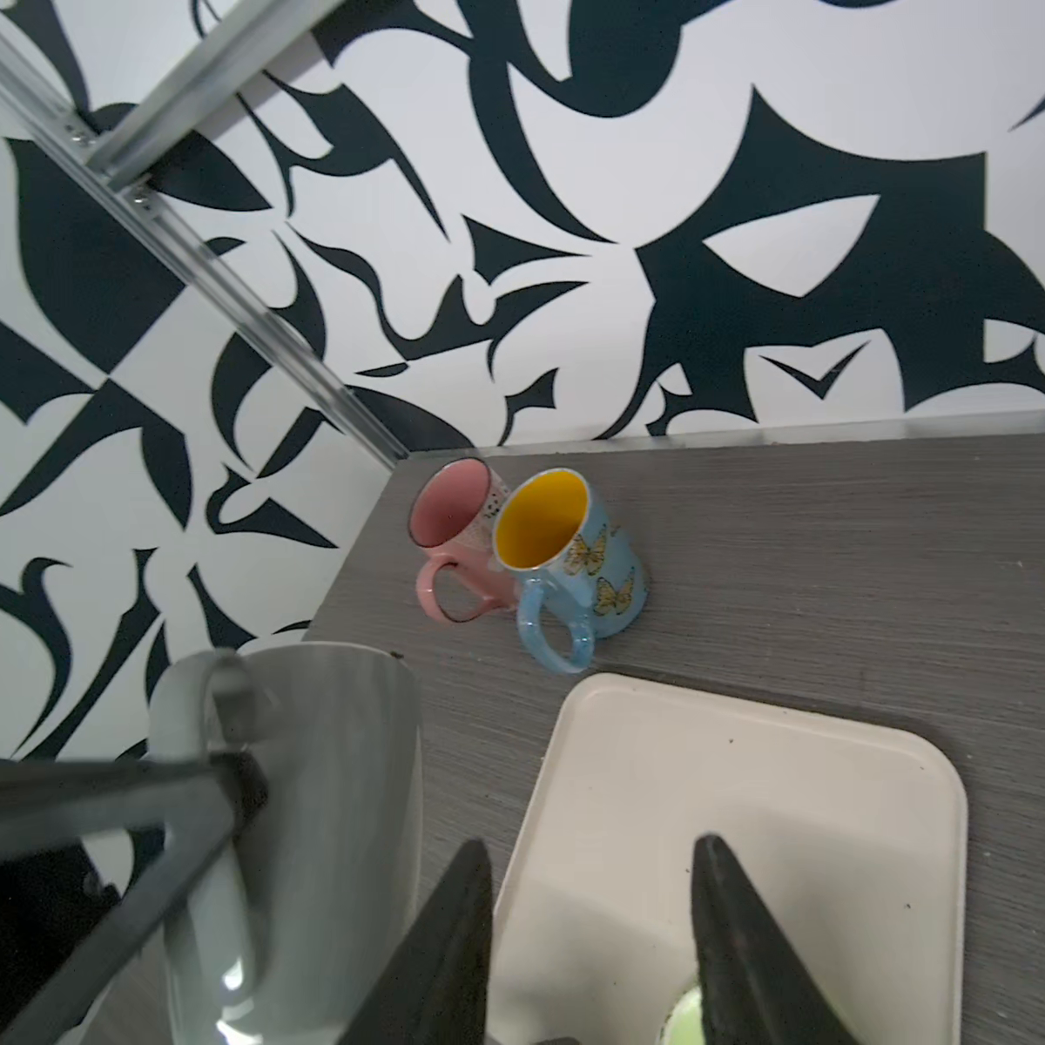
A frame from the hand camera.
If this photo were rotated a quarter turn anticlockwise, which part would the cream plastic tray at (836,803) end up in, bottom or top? top
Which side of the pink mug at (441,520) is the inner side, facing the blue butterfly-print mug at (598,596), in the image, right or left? right
